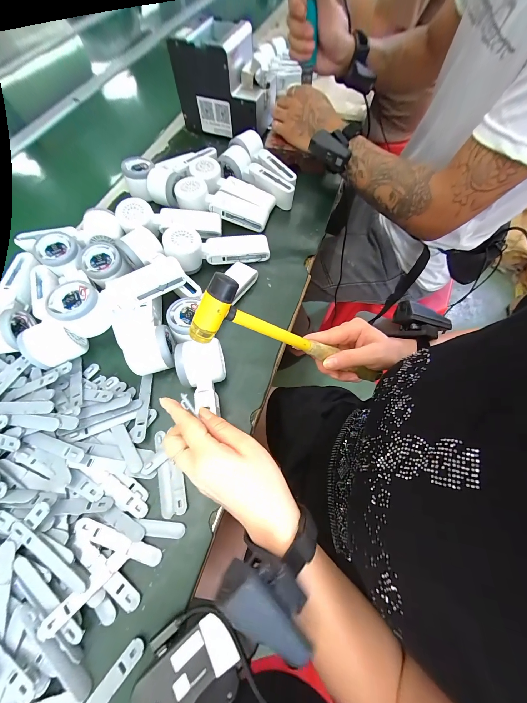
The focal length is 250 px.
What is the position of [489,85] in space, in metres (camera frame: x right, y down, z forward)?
(0.317, -0.372, 0.345)

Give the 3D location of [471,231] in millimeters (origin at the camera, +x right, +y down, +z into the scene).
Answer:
(400, -230, 474)

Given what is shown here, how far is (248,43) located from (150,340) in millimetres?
650

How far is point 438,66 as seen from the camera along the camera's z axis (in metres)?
0.64

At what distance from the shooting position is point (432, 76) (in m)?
0.66

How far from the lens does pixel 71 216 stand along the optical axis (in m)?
1.68

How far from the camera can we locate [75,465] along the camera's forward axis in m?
0.28

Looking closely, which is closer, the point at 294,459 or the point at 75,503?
the point at 75,503

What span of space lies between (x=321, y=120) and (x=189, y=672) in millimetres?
753

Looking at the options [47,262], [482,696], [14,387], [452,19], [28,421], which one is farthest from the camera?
[452,19]

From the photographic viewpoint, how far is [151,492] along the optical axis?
0.29 metres

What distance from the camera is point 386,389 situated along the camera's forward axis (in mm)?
242

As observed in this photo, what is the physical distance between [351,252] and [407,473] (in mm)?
553

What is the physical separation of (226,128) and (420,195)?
46.7 cm

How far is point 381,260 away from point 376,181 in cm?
23.2

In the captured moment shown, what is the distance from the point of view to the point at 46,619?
8.88 inches

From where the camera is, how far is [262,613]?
0.16 metres

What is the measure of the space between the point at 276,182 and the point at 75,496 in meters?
0.56

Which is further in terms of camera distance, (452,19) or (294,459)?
(452,19)

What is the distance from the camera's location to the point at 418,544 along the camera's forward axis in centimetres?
16.0

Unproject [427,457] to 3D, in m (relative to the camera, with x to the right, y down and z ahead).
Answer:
(0.120, 0.078, 0.180)

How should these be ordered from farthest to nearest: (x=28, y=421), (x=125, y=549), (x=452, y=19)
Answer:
(x=452, y=19)
(x=28, y=421)
(x=125, y=549)

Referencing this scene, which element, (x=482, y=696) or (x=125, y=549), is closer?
(x=482, y=696)
